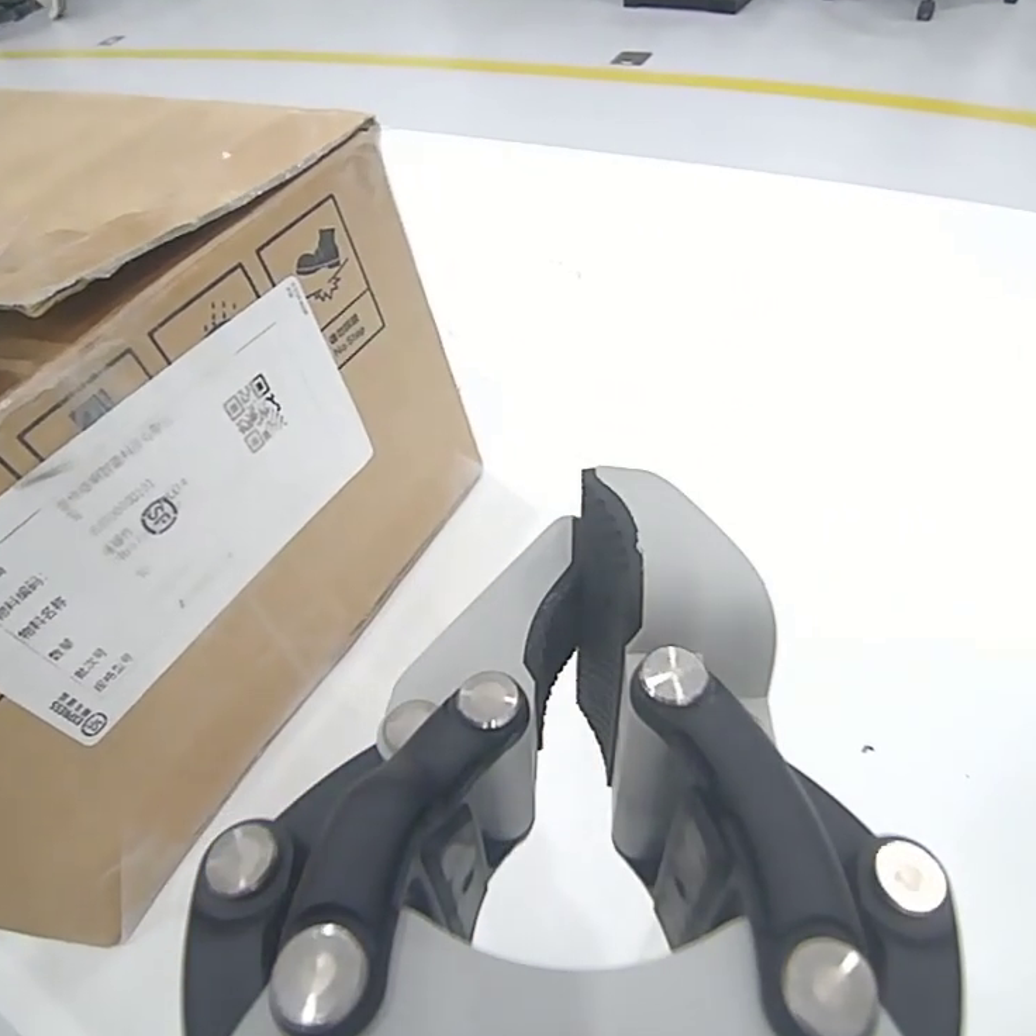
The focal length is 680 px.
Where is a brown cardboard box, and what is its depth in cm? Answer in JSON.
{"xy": [155, 539], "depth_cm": 18.9}
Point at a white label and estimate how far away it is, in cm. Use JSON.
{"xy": [68, 596], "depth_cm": 17.2}
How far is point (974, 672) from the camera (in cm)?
24.5
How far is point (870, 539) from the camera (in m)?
0.285
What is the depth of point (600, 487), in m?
0.114
